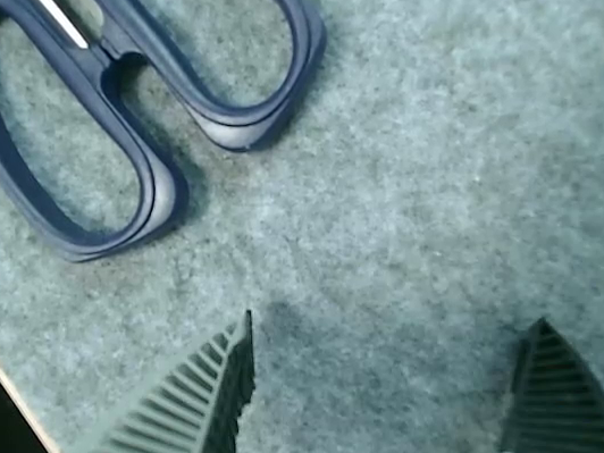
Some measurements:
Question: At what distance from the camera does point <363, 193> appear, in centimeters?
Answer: Point <363, 193> sits about 11.4 cm away.

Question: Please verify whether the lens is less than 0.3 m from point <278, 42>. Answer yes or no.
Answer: Yes

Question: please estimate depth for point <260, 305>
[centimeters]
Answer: Approximately 12.0 cm.

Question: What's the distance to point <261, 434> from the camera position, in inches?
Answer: Somewhere near 4.9 in.

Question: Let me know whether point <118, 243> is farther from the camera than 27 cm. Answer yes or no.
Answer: No

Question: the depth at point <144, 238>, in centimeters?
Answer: Estimated at 11.3 cm.

